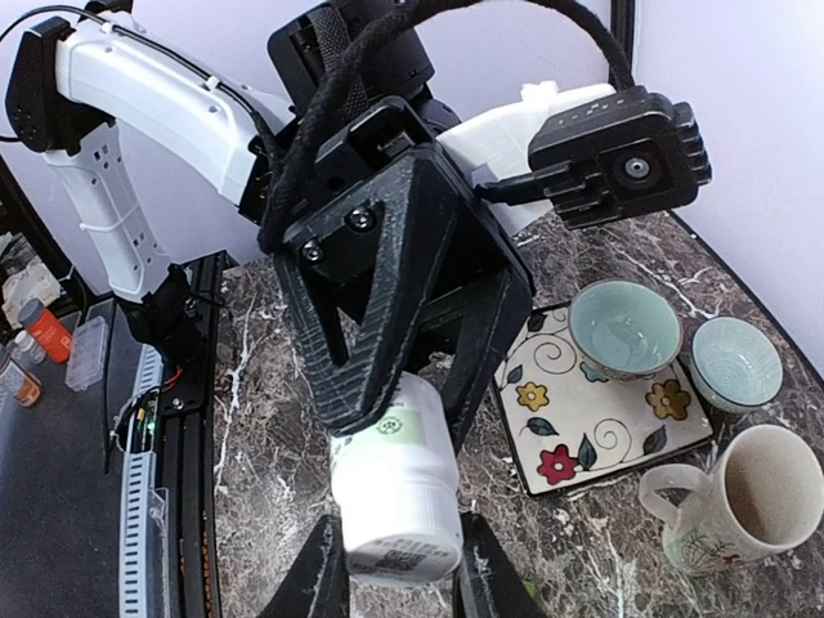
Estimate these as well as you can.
Please provide the camera-relative position of the flowered tile as an (x, y, z) triple in centimeters, using the convention x right, y up, z backward.
(17.6, -11.3, -39.8)
Camera-frame coordinates of the bottle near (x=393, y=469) (x right, y up, z backward), in centimeters?
(-0.1, -3.2, -8.6)
